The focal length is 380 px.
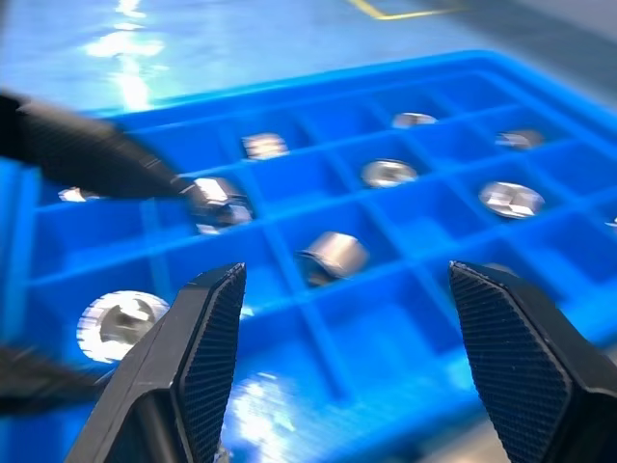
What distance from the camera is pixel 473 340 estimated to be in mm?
92

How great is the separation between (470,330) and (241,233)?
0.113m

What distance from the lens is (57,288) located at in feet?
0.516

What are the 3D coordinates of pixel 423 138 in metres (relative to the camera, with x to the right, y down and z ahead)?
(0.075, -0.060, 0.241)

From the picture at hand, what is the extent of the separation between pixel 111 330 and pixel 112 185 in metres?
0.059

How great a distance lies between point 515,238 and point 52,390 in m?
0.190

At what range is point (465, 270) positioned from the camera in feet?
0.315

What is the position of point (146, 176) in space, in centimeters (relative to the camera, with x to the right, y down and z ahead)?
(-5.8, -2.1, 13.9)

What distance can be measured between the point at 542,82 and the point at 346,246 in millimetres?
189

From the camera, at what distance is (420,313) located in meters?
0.174

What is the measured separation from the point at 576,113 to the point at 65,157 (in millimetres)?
272

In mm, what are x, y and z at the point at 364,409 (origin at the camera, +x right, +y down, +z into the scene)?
(17, 51, 111)

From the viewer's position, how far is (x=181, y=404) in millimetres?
61

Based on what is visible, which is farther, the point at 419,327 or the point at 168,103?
the point at 168,103

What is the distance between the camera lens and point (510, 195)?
0.212 m

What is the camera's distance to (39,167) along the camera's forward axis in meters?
0.134

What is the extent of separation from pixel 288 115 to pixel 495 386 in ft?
0.660

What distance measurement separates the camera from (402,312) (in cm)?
18.4

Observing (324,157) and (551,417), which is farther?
(324,157)

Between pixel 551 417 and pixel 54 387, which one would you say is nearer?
pixel 551 417

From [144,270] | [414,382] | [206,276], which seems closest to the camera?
[206,276]

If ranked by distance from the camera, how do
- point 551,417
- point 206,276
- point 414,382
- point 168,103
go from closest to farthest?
1. point 551,417
2. point 206,276
3. point 414,382
4. point 168,103

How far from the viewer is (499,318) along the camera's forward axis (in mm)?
79
